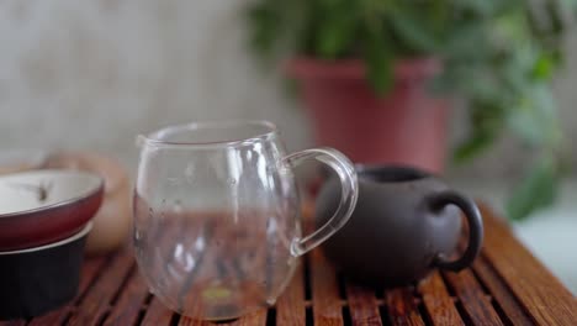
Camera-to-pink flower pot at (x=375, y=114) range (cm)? 84.2 cm
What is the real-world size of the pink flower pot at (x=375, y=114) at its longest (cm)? 15.4 cm
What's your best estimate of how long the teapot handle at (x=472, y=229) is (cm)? 4.5 cm
